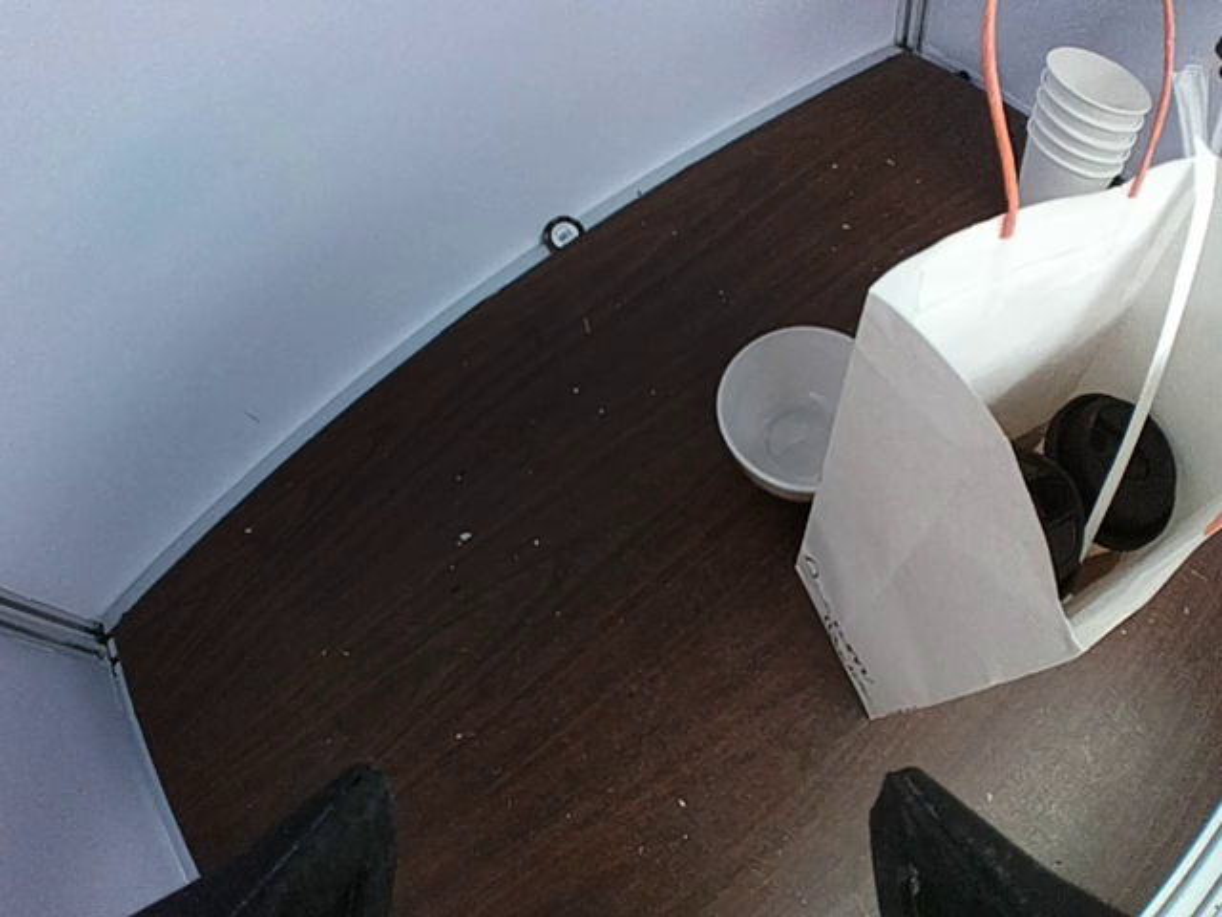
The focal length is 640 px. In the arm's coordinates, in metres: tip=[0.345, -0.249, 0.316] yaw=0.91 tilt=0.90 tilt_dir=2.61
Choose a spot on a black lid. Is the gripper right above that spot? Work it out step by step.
Black lid: at (1089, 428)
Going straight down, the gripper lands at: (714, 783)
Gap right in the picture ≈ 0.209 m
Gap up in the picture ≈ 0.150 m
Picture right, in the arm's axes = (cos(yaw), sin(yaw)) = (cos(0.91), sin(0.91)) = (0.614, 0.790)
Picture up, in the arm's axes = (-sin(yaw), cos(yaw)) = (-0.790, 0.614)
Move = gap right * picture right + gap up * picture up = 0.209 * (0.614, 0.790) + 0.150 * (-0.790, 0.614) = (0.010, 0.257) m
Goal = tip + move = (0.345, -0.249) + (0.010, 0.257) = (0.355, 0.008) m
Distance to move = sqrt(0.010^2 + 0.257^2) = 0.257 m
Lined up (within 0.02 m)? 0.257 >= 0.02, so no
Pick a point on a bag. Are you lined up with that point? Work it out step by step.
Bag: at (923, 562)
Going straight down, the gripper lands at: (714, 783)
Gap right in the picture ≈ 0.082 m
Gap up in the picture ≈ 0.070 m
Picture right, in the arm's axes = (cos(yaw), sin(yaw)) = (cos(0.91), sin(0.91)) = (0.614, 0.790)
Picture up, in the arm's axes = (-sin(yaw), cos(yaw)) = (-0.790, 0.614)
Move = gap right * picture right + gap up * picture up = 0.082 * (0.614, 0.790) + 0.070 * (-0.790, 0.614) = (-0.005, 0.108) m
Goal = tip + move = (0.345, -0.249) + (-0.005, 0.108) = (0.340, -0.141) m
Distance to move = sqrt((-0.005)^2 + 0.108^2) = 0.108 m
Lined up (within 0.02 m)? 0.108 >= 0.02, so no
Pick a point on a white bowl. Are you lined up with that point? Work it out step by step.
White bowl: at (778, 392)
Going straight down, the gripper lands at: (714, 783)
Gap right in the picture ≈ 0.055 m
Gap up in the picture ≈ 0.248 m
Picture right, in the arm's axes = (cos(yaw), sin(yaw)) = (cos(0.91), sin(0.91)) = (0.614, 0.790)
Picture up, in the arm's axes = (-sin(yaw), cos(yaw)) = (-0.790, 0.614)
Move = gap right * picture right + gap up * picture up = 0.055 * (0.614, 0.790) + 0.248 * (-0.790, 0.614) = (-0.162, 0.196) m
Goal = tip + move = (0.345, -0.249) + (-0.162, 0.196) = (0.183, -0.053) m
Distance to move = sqrt((-0.162)^2 + 0.196^2) = 0.254 m
Lined up (within 0.02 m)? 0.254 >= 0.02, so no
